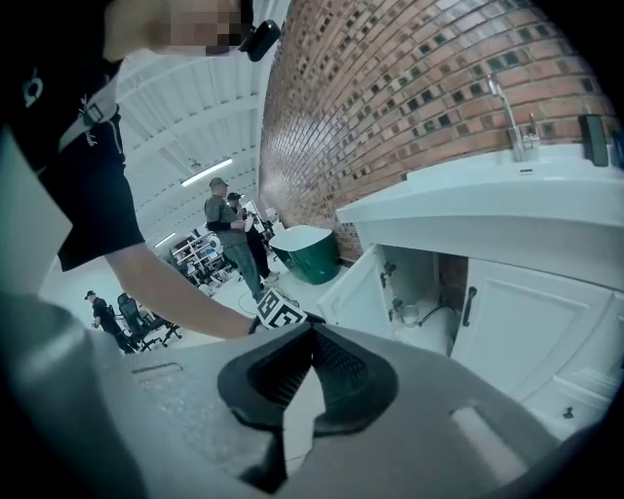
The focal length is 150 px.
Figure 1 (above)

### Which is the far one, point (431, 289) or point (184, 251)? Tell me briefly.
point (184, 251)

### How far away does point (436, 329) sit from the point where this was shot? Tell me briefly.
Looks like 0.48 m.

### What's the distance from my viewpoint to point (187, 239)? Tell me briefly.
That's 5.12 m.

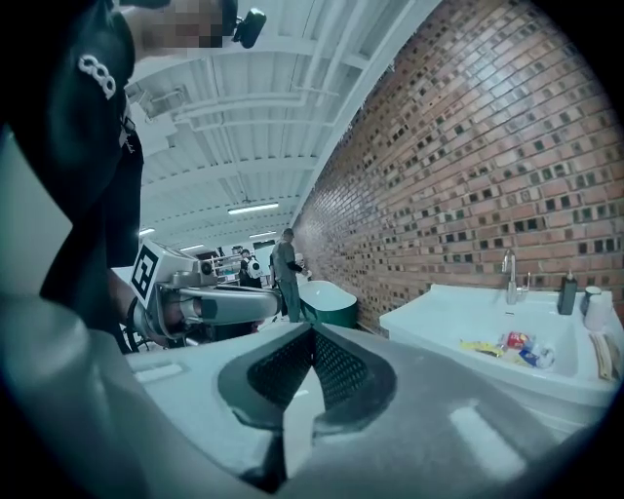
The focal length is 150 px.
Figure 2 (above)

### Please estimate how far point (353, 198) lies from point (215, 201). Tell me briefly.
My estimate is 3.44 m.

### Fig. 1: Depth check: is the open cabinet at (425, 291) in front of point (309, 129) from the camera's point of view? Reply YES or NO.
YES.

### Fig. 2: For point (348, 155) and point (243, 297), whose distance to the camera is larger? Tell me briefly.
I'd go with point (348, 155).

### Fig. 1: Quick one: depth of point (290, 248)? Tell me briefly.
Around 1.73 m.

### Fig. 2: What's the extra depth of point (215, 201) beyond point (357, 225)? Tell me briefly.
It's 1.65 m farther away.

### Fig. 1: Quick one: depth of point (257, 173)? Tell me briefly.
Depth: 4.08 m.

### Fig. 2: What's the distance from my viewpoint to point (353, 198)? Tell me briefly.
The camera is 1.58 m from point (353, 198).

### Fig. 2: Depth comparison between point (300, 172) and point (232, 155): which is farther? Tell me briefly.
Point (300, 172) is more distant.

